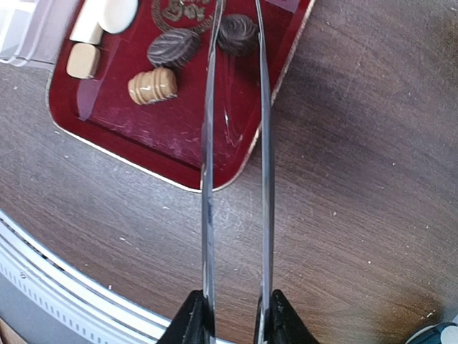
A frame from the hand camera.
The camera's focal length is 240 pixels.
The arm's lateral step to align the jaws with the chocolate at (177, 46) is 3.7 cm to the left.
Your fingertips get to the tray at (154, 137) if you move the hand 5.7 cm to the left, 4.1 cm up and 10.0 cm forward.
Along the gripper's pointing direction, the chocolate at (177, 46) lies ahead of the fingertips by 9.5 cm.
The up/down offset of the chocolate at (177, 46) from the tool axis, in the tool frame, is 10.4 cm up.
